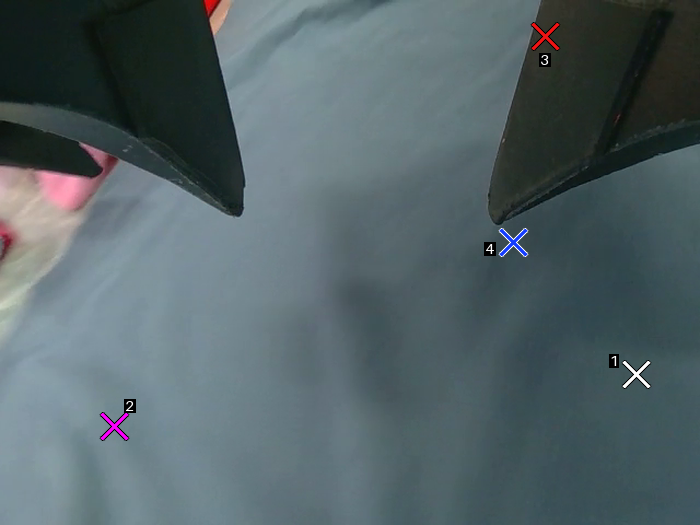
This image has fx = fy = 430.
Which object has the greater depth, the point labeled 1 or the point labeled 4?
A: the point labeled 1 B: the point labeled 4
B
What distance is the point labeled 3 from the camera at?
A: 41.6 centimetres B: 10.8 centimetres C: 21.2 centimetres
B
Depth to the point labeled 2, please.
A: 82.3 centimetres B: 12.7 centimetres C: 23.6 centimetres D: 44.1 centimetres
C
